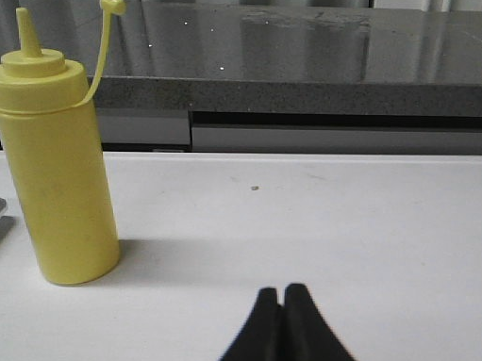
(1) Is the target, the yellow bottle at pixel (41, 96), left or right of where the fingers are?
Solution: Left.
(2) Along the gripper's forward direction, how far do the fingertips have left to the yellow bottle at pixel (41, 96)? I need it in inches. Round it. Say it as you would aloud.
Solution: Eight inches.
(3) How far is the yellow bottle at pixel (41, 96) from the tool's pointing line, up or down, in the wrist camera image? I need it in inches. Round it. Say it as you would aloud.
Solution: Up by one inch.
